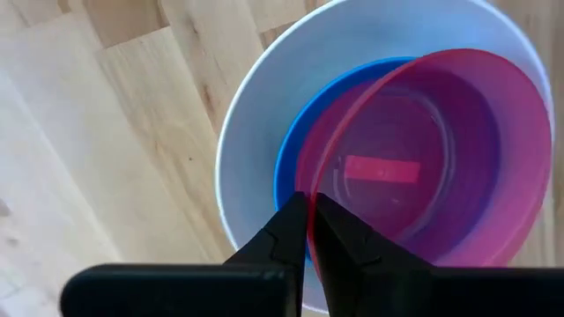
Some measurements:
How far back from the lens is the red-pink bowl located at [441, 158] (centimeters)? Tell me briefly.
That's 14.4 cm.
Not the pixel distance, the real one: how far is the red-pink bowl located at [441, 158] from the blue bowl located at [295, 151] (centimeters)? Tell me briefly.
Just about 7.6 cm.
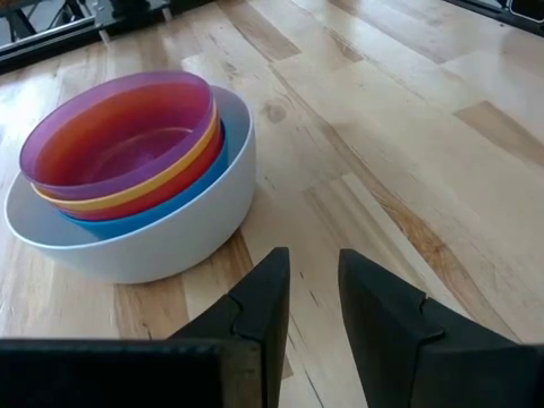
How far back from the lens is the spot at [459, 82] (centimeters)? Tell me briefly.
That's 30.9 cm.
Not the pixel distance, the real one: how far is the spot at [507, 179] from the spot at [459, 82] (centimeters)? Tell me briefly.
Just about 12.3 cm.
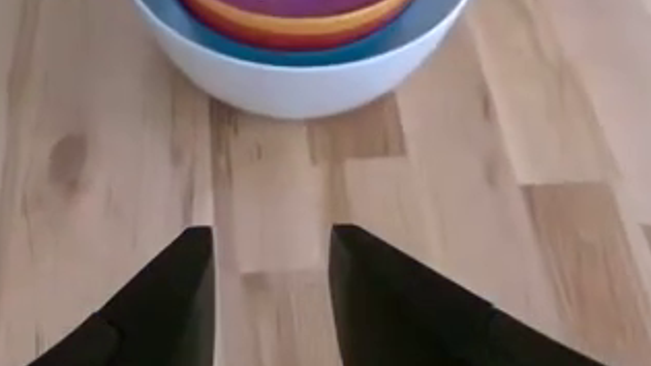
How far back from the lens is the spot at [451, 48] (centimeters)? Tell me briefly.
That's 34.6 cm.
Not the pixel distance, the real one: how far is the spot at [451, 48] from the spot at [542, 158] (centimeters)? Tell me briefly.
Just about 7.0 cm.
